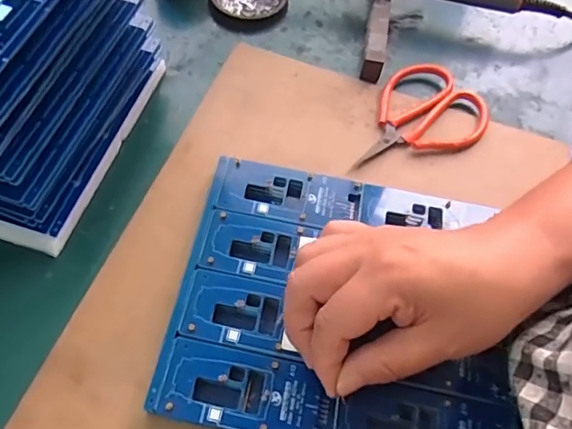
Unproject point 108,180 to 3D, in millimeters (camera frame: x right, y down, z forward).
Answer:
(-122, -23, 342)

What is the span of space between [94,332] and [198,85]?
20.4 centimetres

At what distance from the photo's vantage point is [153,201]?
0.34 m

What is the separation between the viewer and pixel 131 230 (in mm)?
327

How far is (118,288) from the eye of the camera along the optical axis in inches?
11.95

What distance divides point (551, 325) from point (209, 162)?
22.9cm

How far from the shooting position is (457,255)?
9.40 inches

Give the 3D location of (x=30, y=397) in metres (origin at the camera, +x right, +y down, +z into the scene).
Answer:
(-0.136, 0.097, 0.267)

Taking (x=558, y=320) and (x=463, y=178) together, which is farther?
(x=463, y=178)

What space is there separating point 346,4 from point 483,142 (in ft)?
0.59

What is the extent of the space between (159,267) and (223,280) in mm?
47

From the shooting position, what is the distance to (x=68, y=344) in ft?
0.93

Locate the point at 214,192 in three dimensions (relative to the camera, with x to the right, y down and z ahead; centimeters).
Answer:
(-4.7, -1.5, 32.8)

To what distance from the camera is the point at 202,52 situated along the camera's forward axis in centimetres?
40.6

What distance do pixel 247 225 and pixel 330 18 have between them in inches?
9.03

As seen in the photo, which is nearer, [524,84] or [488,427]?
[488,427]

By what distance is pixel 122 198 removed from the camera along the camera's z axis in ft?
1.12

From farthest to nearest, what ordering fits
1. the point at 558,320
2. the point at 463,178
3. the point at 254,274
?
the point at 463,178, the point at 254,274, the point at 558,320

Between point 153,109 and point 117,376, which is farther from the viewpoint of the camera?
point 153,109

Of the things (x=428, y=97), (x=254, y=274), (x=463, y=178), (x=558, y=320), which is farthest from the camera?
(x=428, y=97)

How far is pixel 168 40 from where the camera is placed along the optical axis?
1.331 feet

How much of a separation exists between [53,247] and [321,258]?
16.9cm

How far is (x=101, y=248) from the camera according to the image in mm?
325
